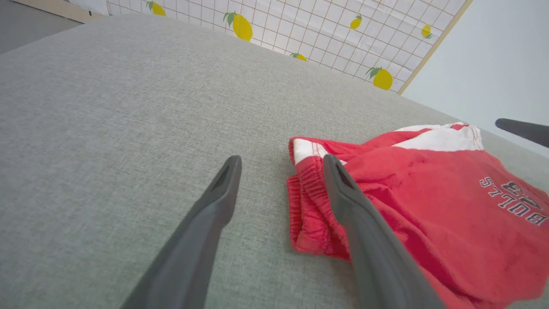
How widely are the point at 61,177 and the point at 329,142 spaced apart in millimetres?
195

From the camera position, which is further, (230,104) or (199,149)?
(230,104)

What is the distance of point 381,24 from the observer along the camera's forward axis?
0.718 metres

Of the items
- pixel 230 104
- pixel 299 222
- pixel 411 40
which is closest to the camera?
pixel 299 222

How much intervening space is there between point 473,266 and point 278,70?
28.6 cm

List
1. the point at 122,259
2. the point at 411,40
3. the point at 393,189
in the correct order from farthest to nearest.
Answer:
the point at 411,40 → the point at 393,189 → the point at 122,259

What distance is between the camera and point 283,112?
23.0 centimetres

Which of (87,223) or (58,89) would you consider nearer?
(87,223)

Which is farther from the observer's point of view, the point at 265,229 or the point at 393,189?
the point at 393,189

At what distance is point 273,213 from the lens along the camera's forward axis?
15.1 centimetres

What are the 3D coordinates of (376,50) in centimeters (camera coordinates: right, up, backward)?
(38.1, 36.2, -77.8)

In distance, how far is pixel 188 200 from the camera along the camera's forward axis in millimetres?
143

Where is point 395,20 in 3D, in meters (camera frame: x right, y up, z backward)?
(0.413, 0.434, -0.702)

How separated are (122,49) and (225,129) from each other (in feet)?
0.589

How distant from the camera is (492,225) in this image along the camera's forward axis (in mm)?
170

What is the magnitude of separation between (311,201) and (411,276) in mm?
88

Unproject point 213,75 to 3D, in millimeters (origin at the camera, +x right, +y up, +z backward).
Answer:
(-72, 86, -248)

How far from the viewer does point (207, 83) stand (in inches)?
9.17

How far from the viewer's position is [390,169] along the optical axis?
0.548 ft

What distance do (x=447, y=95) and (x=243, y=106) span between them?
113.2cm

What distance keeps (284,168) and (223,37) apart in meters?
0.271

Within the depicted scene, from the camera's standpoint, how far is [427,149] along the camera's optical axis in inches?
8.42

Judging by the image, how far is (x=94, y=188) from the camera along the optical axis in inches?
5.22
